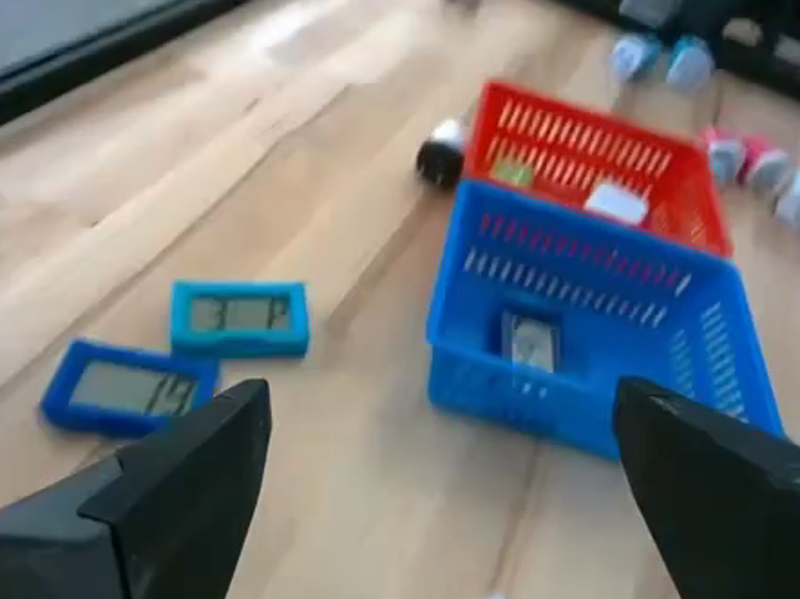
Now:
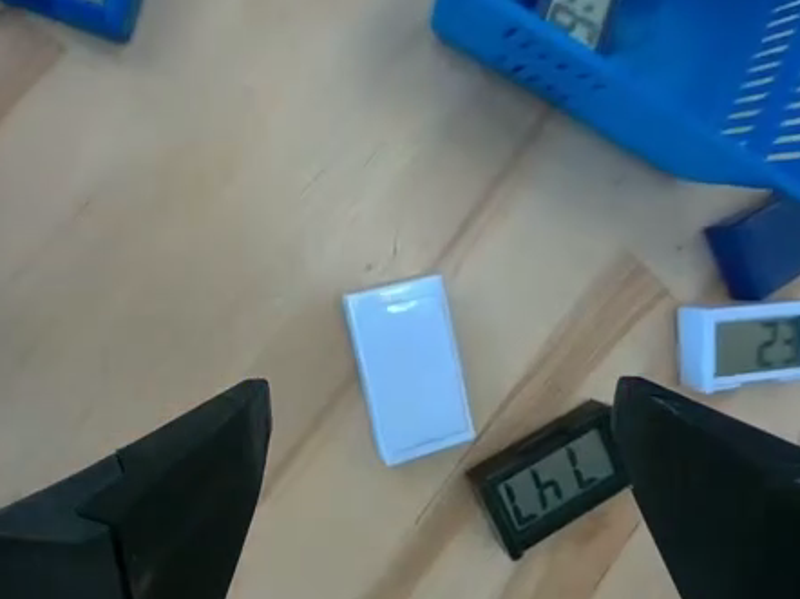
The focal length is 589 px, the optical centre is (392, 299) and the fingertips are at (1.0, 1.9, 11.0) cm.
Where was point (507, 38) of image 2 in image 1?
[493, 385]
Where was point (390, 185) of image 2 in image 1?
[427, 530]
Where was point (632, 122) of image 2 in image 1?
[606, 427]
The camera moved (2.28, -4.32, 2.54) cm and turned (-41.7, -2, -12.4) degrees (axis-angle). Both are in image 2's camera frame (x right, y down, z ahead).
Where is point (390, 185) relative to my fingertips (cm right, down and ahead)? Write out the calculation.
Match in image 1: (427, 530)
Lens distortion: small
Without the rotation = (427, 530) rotated by (41.7, 2, 12.4) degrees = (446, 89)
Parallax in y = 89 − 185 = -96 px
Pixels from centre = 89 − 299 = -210 px
Depth = (focal length × move down − pixels from centre × move ahead) ÷ parallax = (589 × (-4.32) − (-210) × 2.54) ÷ (-96) = (-2544.48 − (-533.4)) ÷ (-96) = -2011.08 ÷ (-96) = 20.9 cm
Right of the camera = (x − centre x) × depth ÷ focal length = (390 − 392) × 20.9 ÷ 589 = -0.1 cm
Down from the camera = (y − centre y) × depth ÷ focal length = (185 − 299) × 20.9 ÷ 589 = -4.0 cm
Offset = (right, down, depth) − fingertips = (-0.1, -4.0, 20.9) − (1.0, 1.9, 11.0) = (-1.1, -5.9, 9.9) cm
Between the fingers? no
